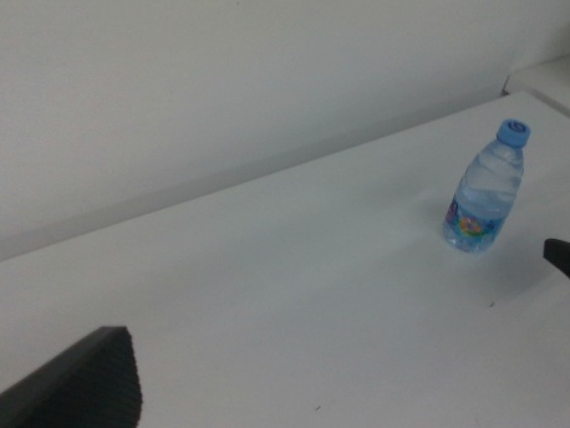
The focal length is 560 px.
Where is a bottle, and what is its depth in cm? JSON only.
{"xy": [484, 189], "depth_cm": 61.0}
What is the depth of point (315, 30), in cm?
70.7
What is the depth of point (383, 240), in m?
0.666
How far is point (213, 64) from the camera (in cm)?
64.8
